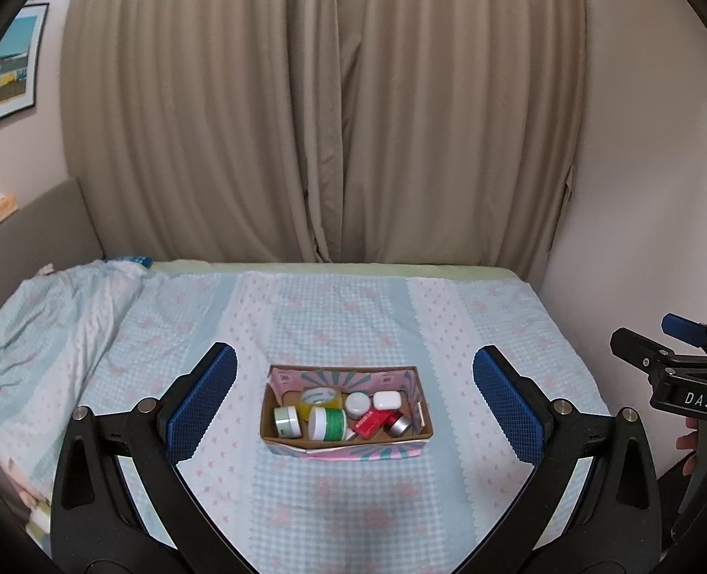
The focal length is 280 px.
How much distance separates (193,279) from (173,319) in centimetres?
19.6

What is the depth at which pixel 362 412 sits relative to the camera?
54.6 centimetres

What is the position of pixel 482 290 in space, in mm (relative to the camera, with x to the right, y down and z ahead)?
(456, 17, 928)

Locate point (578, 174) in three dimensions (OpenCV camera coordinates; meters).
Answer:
(0.885, -0.422, 0.772)

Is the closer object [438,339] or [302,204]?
[438,339]

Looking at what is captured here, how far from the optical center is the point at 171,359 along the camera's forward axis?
62.9cm

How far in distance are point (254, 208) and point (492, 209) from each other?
887 mm

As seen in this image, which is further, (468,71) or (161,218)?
(161,218)

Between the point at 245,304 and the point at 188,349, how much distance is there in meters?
0.232

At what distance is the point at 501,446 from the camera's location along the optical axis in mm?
500

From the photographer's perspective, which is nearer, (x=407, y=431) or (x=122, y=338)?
(x=407, y=431)

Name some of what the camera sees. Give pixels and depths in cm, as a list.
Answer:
- bed cover [356, 498]: 42.5 cm
- yellow tape roll [320, 397]: 55.3 cm
- green-banded jar [329, 423]: 45.2 cm
- red box [372, 423]: 52.7 cm
- white round lid [358, 403]: 56.0 cm
- white case [387, 400]: 55.1 cm

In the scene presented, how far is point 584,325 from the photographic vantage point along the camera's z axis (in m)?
0.794

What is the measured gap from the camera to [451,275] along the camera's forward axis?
99.7 cm

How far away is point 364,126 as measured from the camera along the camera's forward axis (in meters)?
0.787

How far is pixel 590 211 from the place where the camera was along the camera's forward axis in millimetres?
740

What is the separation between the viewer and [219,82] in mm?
626

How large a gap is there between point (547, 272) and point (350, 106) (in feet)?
3.418
